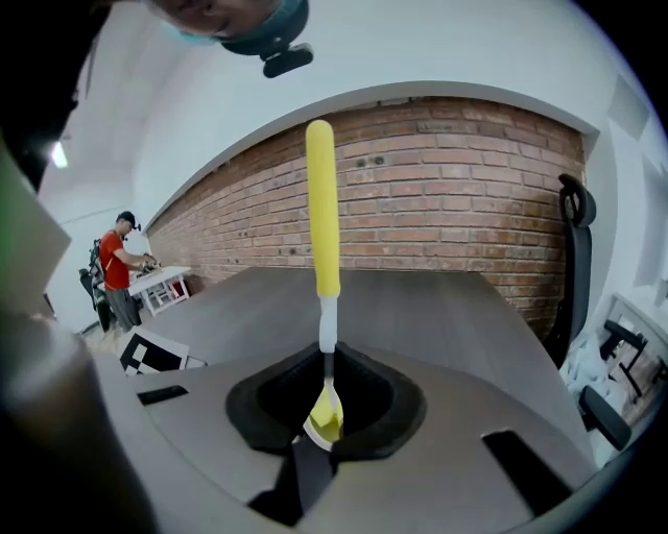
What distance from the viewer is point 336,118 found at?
1.663 feet

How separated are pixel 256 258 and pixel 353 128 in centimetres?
84.7

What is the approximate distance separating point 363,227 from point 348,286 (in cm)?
24.9

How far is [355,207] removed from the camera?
0.613 m

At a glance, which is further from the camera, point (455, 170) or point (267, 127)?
point (267, 127)

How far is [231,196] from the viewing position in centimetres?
83.9

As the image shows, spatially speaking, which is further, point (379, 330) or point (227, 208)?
point (227, 208)

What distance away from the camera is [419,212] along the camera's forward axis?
0.531 meters

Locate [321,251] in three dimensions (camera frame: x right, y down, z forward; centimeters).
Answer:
(-0.6, -0.6, 8.0)

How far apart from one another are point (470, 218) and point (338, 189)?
20.69 inches

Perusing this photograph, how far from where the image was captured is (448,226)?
50.6 cm

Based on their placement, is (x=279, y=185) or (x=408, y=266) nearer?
(x=408, y=266)

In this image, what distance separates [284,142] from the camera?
61.6cm

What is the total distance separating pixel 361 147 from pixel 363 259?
45.5 cm

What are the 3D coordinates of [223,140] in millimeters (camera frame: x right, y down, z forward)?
(-548, -624, 576)

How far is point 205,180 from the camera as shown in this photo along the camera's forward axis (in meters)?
0.894

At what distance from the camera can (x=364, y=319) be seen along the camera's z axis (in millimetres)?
374

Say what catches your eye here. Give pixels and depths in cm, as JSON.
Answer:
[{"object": "brick wall", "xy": [450, 178], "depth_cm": 44.9}]
